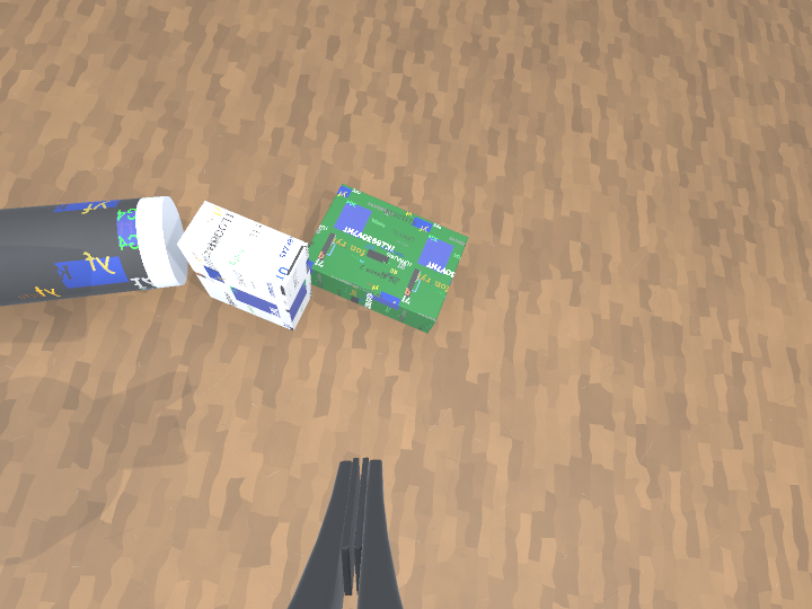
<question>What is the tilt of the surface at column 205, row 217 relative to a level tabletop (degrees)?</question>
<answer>0 degrees</answer>
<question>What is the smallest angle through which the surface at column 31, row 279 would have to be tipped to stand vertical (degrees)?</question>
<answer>34 degrees</answer>
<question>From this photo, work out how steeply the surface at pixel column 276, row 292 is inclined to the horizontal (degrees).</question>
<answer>90 degrees</answer>
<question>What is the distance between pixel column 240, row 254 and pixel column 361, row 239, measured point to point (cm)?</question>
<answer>10.0 cm</answer>
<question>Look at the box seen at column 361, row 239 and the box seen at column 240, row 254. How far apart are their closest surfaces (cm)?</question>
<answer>0.7 cm</answer>
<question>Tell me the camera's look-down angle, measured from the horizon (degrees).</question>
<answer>68 degrees</answer>
